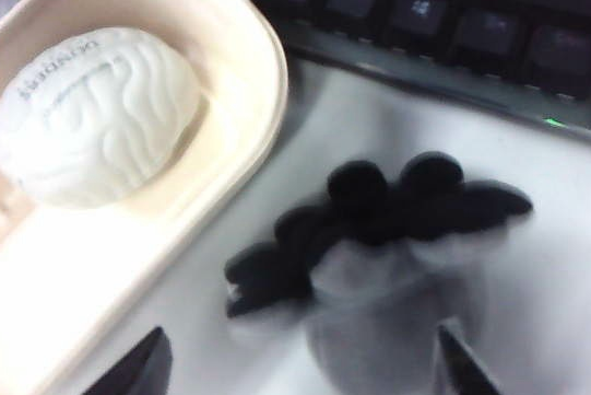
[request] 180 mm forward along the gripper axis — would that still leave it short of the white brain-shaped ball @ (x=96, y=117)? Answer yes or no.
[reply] No
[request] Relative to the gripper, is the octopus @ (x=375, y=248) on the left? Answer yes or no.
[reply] No
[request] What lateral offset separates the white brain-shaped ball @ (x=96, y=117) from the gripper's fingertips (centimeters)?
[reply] Probably 7 cm to the left.
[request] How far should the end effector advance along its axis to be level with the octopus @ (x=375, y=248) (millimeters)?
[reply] Roughly 17 mm.
